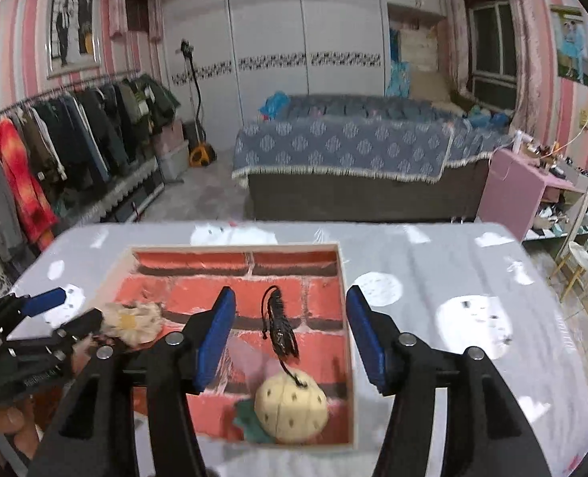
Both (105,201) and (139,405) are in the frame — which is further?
(105,201)

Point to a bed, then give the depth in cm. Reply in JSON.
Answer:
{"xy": [349, 148], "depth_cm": 127.5}

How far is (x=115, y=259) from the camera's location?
363mm

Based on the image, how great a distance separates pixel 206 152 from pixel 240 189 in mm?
999

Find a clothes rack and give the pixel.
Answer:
(68, 136)

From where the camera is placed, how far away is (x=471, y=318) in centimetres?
22.6

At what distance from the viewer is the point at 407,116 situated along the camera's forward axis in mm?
1993

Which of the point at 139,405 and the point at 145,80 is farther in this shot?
the point at 145,80

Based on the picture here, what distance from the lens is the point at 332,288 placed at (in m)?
0.295

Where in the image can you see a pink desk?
(517, 184)

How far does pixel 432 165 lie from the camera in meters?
1.283

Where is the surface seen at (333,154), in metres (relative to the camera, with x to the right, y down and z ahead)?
(0.222, -0.462, 1.301)

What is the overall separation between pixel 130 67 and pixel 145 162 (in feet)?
4.345

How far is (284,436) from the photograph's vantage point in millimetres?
141

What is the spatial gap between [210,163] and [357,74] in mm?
2222

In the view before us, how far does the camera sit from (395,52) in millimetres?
2362

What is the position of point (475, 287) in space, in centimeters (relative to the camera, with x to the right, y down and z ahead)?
(24.0, 6.6, 25.7)

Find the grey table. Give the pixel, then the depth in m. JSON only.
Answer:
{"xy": [468, 279], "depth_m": 0.270}

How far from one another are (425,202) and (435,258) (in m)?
1.328

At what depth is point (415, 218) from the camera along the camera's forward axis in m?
1.508

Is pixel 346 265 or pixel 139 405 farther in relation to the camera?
pixel 346 265
